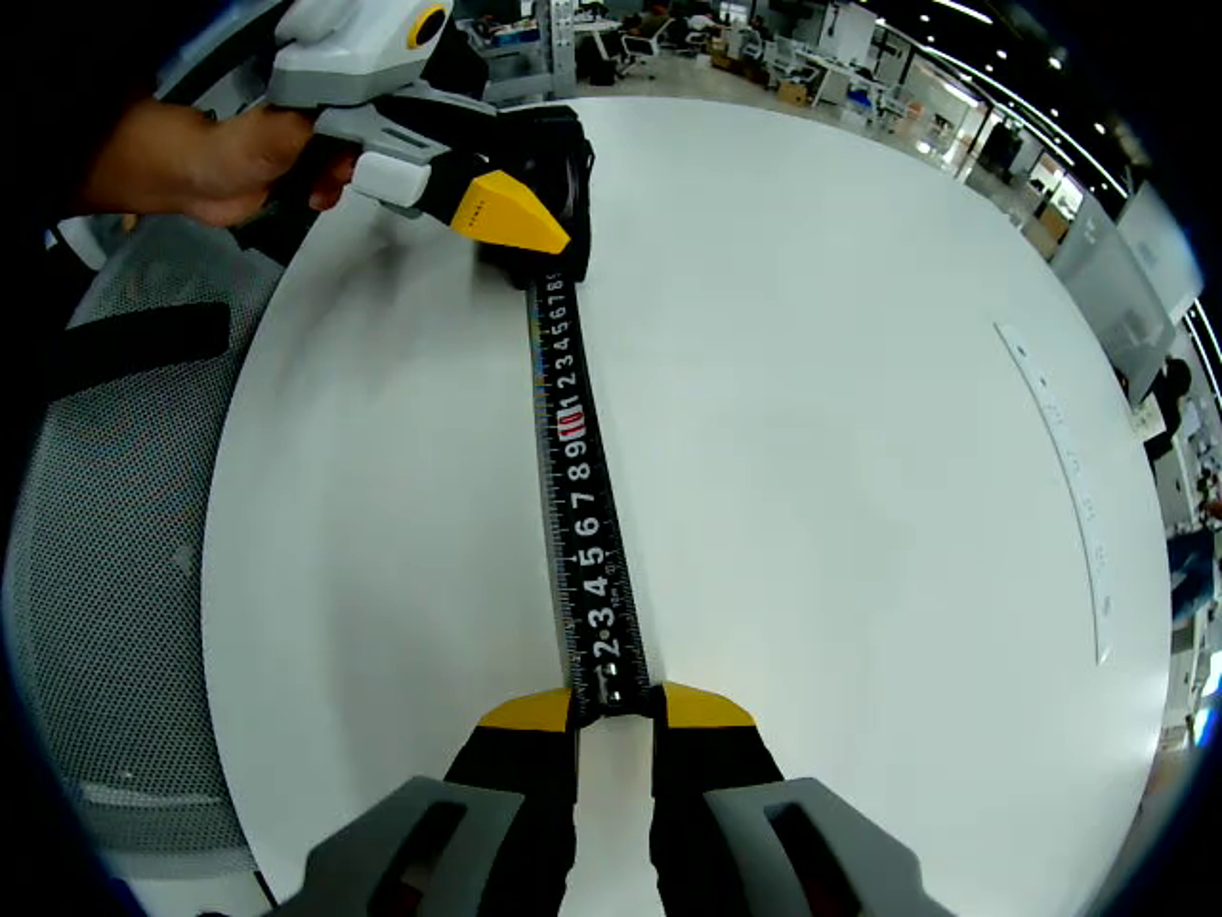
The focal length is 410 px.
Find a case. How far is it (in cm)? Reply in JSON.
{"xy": [543, 174], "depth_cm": 14.1}
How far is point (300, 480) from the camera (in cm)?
14.9
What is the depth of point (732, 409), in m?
0.159
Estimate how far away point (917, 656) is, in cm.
12.4
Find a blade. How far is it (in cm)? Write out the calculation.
Pixel: (571, 497)
Edge pixels: (546, 500), (610, 491)
Span in pixels = sqrt((610 - 546)^2 + (500 - 491)^2) = 65 px
True span ≈ 2.1 cm
Depth = focal length * true span / span in pixels = 410 * 2.1 / 65 = 13.2 cm
